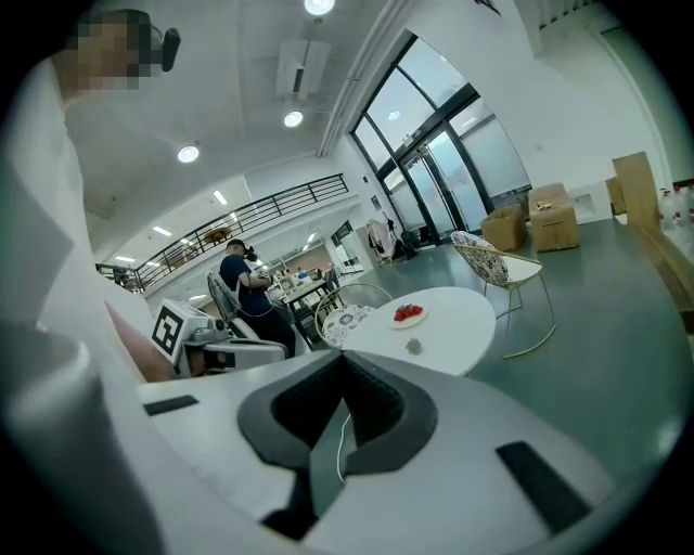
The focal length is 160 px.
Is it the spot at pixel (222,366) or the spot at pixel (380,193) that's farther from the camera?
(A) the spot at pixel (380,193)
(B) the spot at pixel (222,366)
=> A
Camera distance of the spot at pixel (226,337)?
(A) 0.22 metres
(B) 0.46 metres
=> A
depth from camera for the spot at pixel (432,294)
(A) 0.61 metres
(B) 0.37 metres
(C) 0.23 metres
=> A
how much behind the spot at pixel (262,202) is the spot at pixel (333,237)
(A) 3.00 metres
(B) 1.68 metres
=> B
